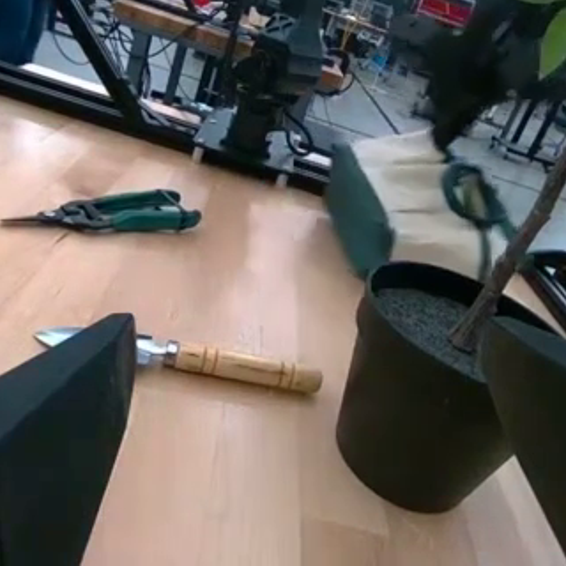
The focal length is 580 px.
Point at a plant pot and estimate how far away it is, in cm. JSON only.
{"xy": [420, 435], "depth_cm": 27.6}
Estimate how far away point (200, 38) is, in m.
1.781
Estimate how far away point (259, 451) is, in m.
0.303
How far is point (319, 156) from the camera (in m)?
0.744
